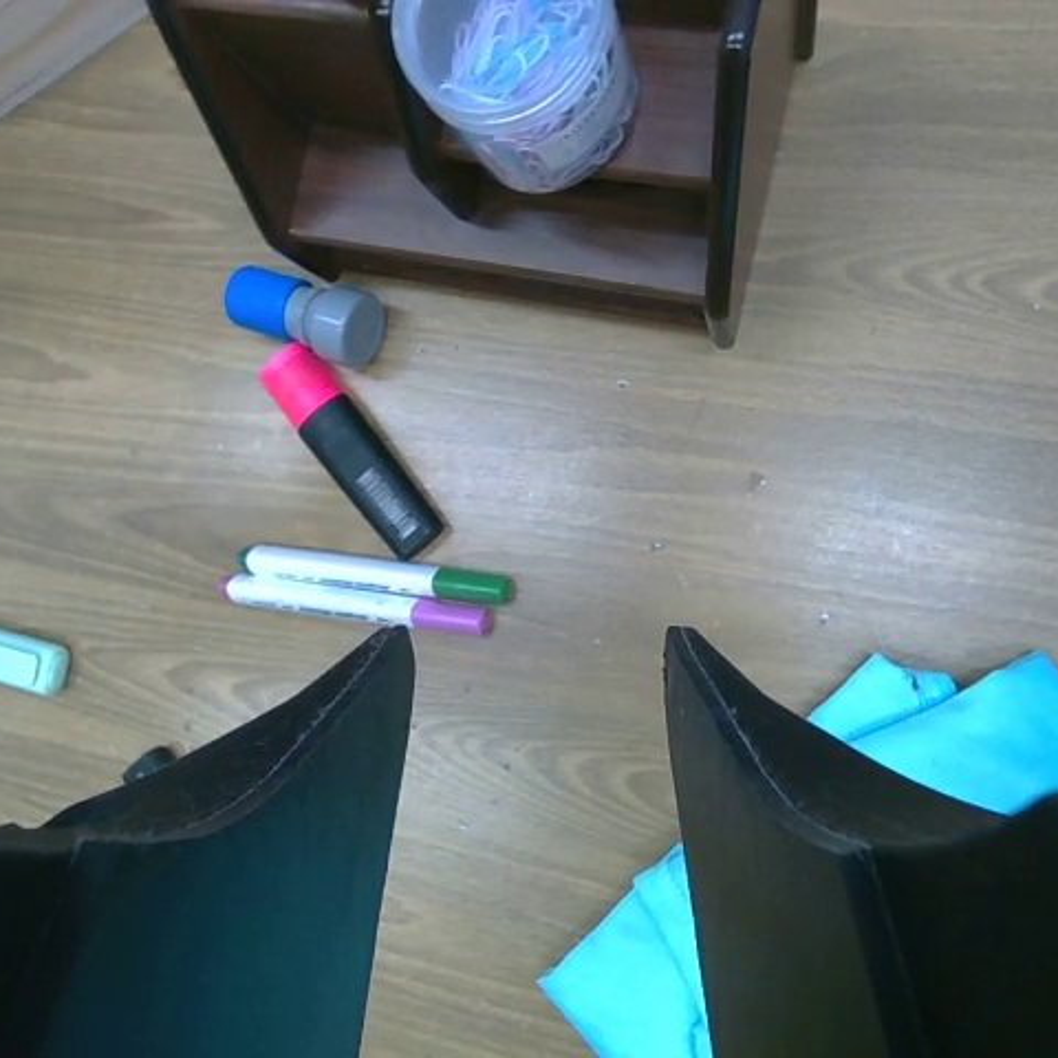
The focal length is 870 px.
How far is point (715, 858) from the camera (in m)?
0.100
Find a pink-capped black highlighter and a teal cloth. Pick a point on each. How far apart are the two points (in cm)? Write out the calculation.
Pink-capped black highlighter: pixel (303, 384), depth ≈ 36.9 cm
Teal cloth: pixel (1012, 739), depth ≈ 29.4 cm
Offset in the image plane ≈ 29.7 cm
Depth offset = 36.9 − 29.4 = 7.5 cm
Total distance = √(offset in the image plane² + depth offset²) = √(29.7² + 7.5²) = 30.6 cm
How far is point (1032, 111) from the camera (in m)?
0.329
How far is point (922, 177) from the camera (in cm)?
33.6
